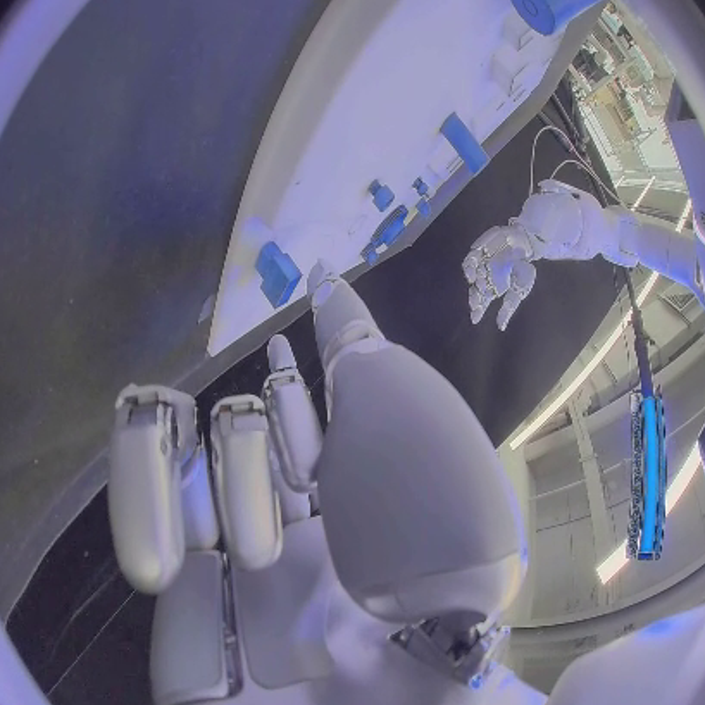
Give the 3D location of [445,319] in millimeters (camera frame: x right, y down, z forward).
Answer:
(472, -138, 1126)

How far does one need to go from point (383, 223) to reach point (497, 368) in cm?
119.9

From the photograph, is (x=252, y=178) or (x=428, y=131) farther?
(x=428, y=131)

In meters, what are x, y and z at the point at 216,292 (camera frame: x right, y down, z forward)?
(-0.078, -0.029, 0.120)

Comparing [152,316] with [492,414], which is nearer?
[152,316]

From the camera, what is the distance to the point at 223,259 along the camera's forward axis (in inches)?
4.10

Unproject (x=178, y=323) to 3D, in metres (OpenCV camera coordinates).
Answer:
(-0.095, -0.015, 0.106)

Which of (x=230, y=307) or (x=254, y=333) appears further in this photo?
(x=254, y=333)

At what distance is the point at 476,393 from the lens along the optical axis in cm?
123.0

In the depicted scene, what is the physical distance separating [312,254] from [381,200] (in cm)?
7.7

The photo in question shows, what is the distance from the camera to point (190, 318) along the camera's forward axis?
114 mm

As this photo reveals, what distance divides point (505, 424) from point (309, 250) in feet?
5.047

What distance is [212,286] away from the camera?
113 millimetres

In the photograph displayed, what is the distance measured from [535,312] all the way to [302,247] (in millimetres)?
1355

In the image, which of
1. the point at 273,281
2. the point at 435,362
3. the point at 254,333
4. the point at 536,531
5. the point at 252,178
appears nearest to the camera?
the point at 252,178

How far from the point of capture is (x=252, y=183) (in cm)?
7.8

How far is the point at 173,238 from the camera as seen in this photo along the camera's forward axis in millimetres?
68

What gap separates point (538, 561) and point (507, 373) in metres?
2.157

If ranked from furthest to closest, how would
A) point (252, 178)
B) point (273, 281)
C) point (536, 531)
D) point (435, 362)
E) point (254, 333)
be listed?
point (536, 531) → point (435, 362) → point (254, 333) → point (273, 281) → point (252, 178)

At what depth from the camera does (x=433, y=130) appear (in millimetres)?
125

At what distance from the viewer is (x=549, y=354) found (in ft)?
3.536

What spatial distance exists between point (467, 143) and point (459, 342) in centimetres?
114.4

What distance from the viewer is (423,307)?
3.655 ft
